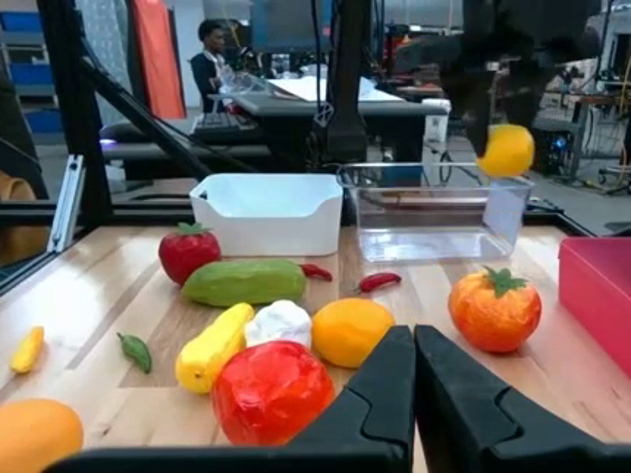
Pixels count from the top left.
In an unmirrored copy of the camera image, which side of the red tomato at (190, 248) would the orange tomato at (493, 298) appear on: left or right?
Answer: right
If the photo were rotated 180 degrees, which side of the orange tomato at (493, 298) would the red pepper at (323, 276) be on, right or left?
Answer: right
Counting items across the picture from one side, which side, left or right, should you count from for the red tomato at (190, 248) to be counted after the red pepper at (323, 276)?
Answer: right
